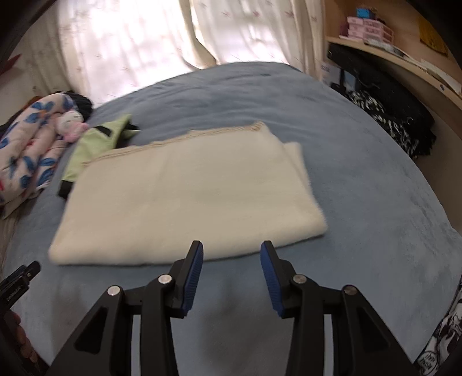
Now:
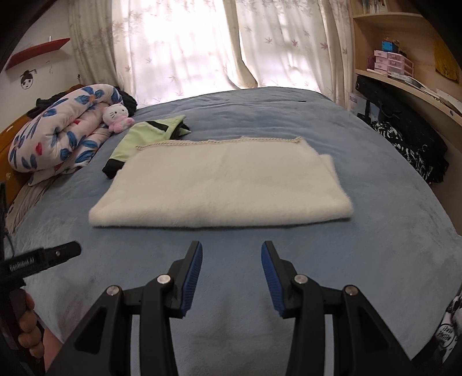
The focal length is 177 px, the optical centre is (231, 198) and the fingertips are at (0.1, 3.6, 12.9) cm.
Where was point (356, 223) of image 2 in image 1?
[331, 240]
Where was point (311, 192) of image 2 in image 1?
[272, 204]
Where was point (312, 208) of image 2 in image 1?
[272, 229]
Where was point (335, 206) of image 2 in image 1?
[303, 223]
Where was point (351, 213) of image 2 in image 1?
[324, 230]
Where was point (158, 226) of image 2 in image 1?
[107, 264]
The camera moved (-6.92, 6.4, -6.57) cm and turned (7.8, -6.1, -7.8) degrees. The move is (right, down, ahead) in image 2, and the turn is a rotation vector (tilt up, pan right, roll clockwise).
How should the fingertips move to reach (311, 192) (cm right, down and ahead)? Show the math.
In image 1: (272, 204)
Lens distortion: small
Without the rotation = (272, 204) rotated by (-7.8, 6.1, 7.8) degrees = (290, 236)
Parallax in y = 236 - 192 = 44 px
Pixels from centre = 236 - 198 = 38 px
Depth = (focal length * move down - pixels from centre * move ahead) / parallax = (177 * 6.4 - 38 * (-6.57)) / 44 = (1132.8 - (-249.66)) / 44 = 1382.46 / 44 = 31.4 cm
Right of the camera ~ 15.5 cm
Down from the camera ~ -1.2 cm
Offset = (right, down, depth) - fingertips = (15.5, -1.2, 31.4) - (0.1, 3.6, 12.9) = (15.4, -4.8, 18.5) cm
Would the fingertips close on that exact spot? no
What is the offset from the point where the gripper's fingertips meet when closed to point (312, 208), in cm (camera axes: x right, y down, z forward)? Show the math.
In image 1: (272, 229)
Lens distortion: small
Without the rotation = (272, 229) rotated by (-7.8, 6.1, 7.8) degrees = (288, 263)
Parallax in y = 263 - 208 = 55 px
Pixels from centre = 263 - 198 = 65 px
Depth = (focal length * move down - pixels from centre * move ahead) / parallax = (177 * 6.4 - 65 * (-6.57)) / 55 = (1132.8 - (-427.05)) / 55 = 1559.85 / 55 = 28.4 cm
Right of the camera ~ 14.2 cm
Down from the camera ~ 1.7 cm
Offset = (right, down, depth) - fingertips = (14.2, 1.7, 28.4) - (0.1, 3.6, 12.9) = (14.1, -1.9, 15.5) cm
Would the fingertips close on that exact spot? no
